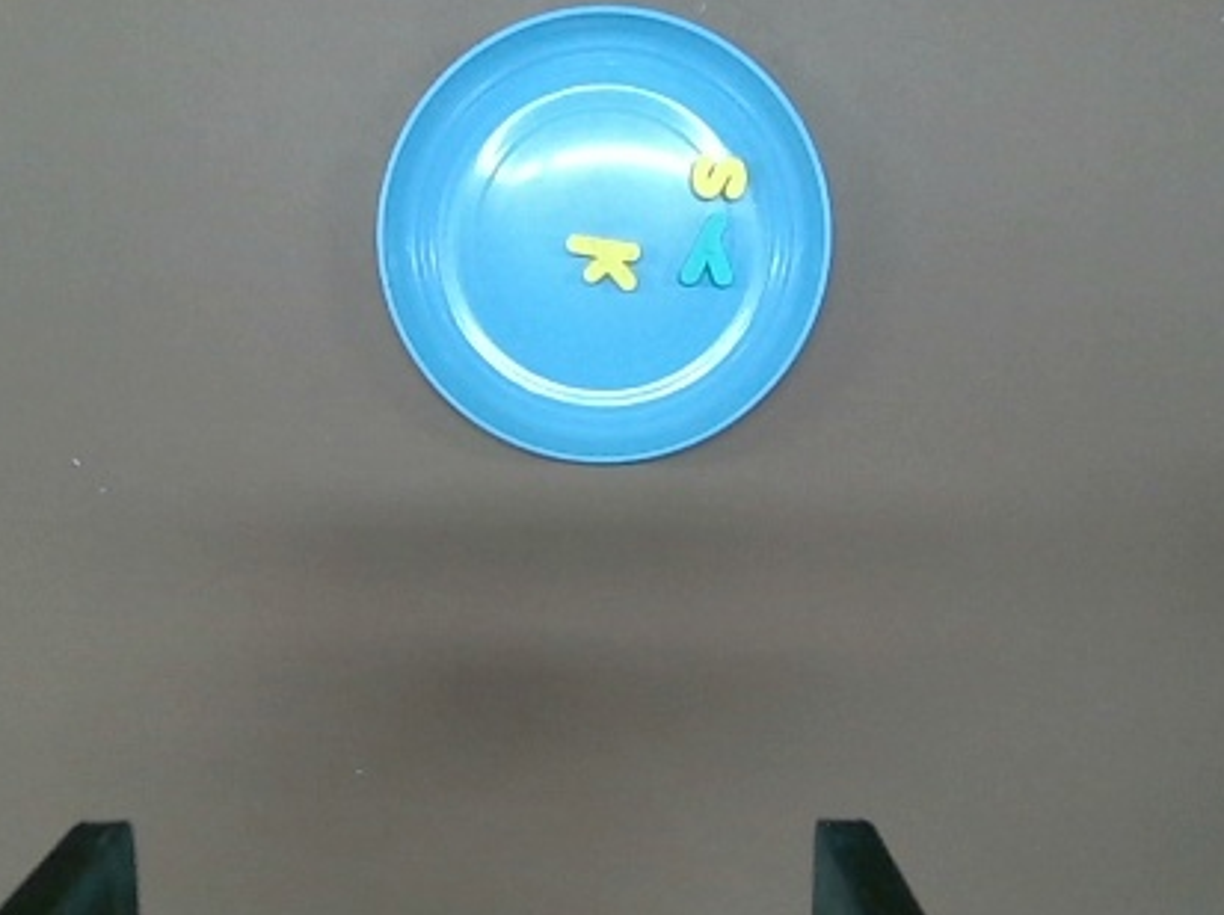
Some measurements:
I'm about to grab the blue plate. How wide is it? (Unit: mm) 198mm
